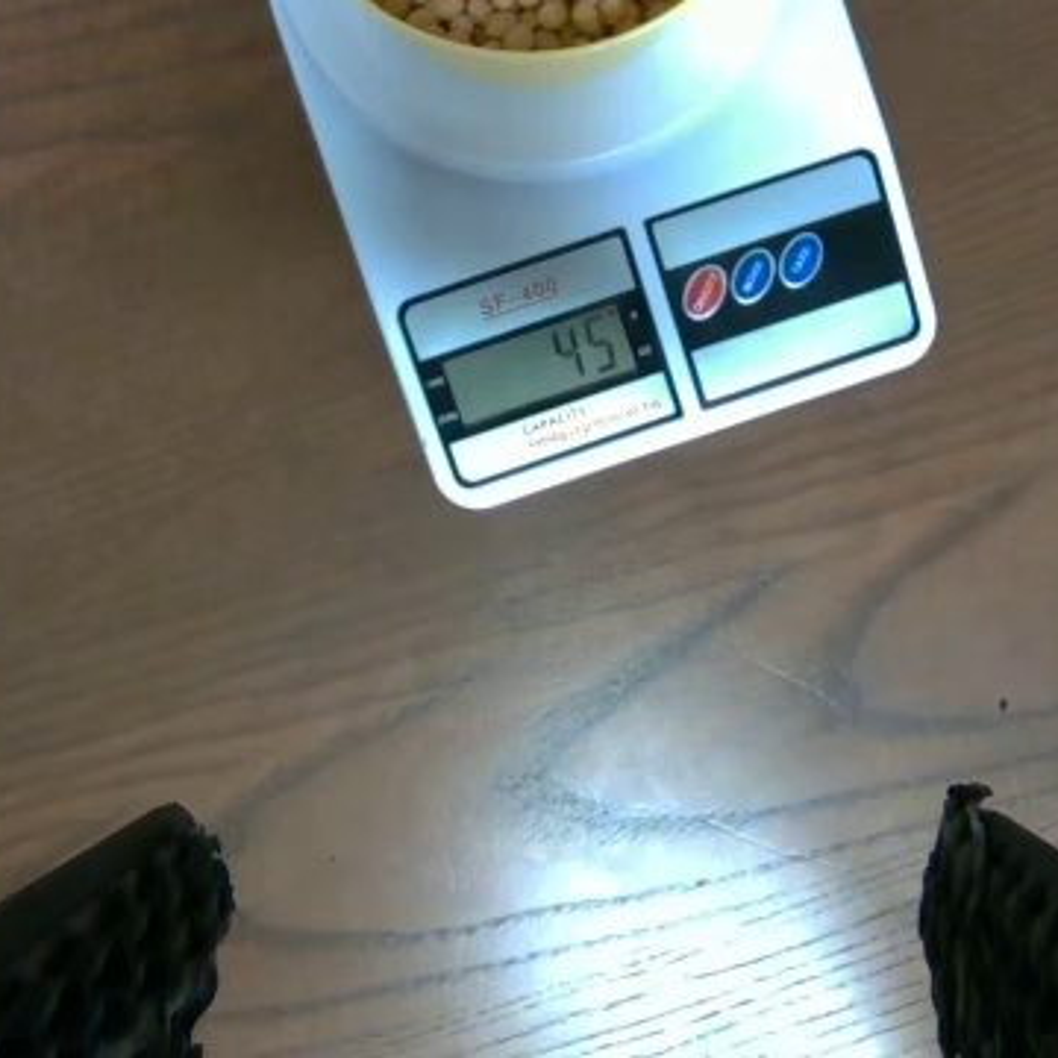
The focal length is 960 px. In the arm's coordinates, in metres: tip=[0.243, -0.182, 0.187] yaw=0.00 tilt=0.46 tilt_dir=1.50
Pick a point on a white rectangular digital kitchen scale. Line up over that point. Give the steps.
White rectangular digital kitchen scale: at (792, 365)
Spot straight below the gripper: (555, 642)
Gap right in the image: about 0.066 m
Gap up in the image: about 0.082 m
Image right, in the arm's axes = (cos(yaw), sin(yaw)) = (cos(0.00), sin(0.00)) = (1.000, 0.000)
Image up, in the arm's axes = (-sin(yaw), cos(yaw)) = (0.000, 1.000)
Move = gap right * image right + gap up * image up = 0.066 * (1.000, 0.000) + 0.082 * (0.000, 1.000) = (0.066, 0.082) m
Goal = tip + move = (0.243, -0.182) + (0.066, 0.082) = (0.309, -0.100) m
Distance to move = sqrt(0.066^2 + 0.082^2) = 0.105 m
Already lined up (within 0.02 m)? 0.105 >= 0.02, so no
